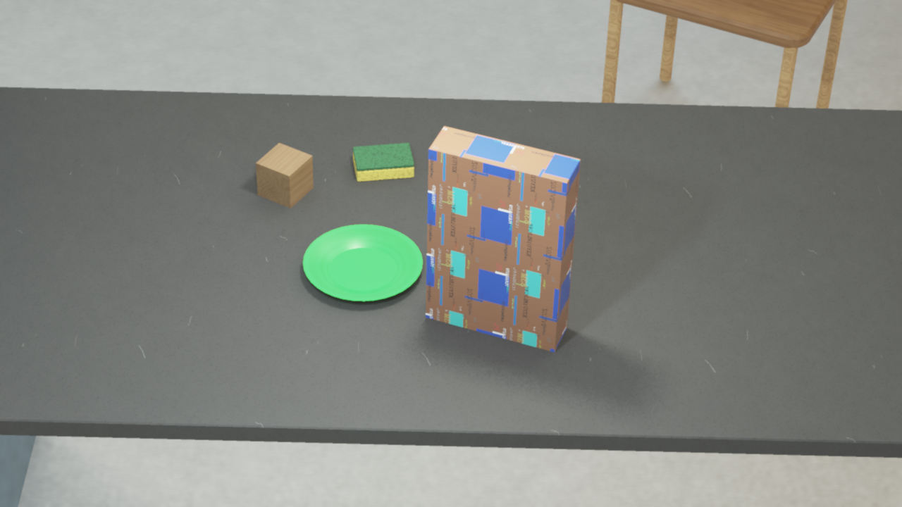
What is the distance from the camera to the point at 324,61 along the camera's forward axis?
456.9cm

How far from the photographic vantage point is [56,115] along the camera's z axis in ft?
10.039

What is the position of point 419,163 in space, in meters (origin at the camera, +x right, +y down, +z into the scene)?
(-0.049, -0.140, 2.984)

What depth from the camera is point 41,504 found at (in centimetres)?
345.7

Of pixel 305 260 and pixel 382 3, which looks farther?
pixel 382 3

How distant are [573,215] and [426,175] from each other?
0.462 meters

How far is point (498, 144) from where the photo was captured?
252.9 cm

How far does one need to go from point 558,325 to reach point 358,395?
29.1 centimetres

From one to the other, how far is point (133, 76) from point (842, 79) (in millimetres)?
1669

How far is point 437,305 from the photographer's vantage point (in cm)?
268.3

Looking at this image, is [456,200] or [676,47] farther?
[676,47]

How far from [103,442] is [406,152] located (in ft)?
3.236

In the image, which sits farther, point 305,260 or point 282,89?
point 282,89

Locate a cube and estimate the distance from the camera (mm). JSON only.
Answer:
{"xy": [285, 175], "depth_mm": 2856}

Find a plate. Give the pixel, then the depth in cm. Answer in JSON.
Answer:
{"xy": [362, 263], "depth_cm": 278.9}

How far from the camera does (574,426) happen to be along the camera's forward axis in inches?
100.19

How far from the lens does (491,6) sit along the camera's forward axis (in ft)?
15.658

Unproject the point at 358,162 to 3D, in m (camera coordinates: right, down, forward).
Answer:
(-0.141, -0.139, 2.939)

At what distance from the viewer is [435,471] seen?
3541mm
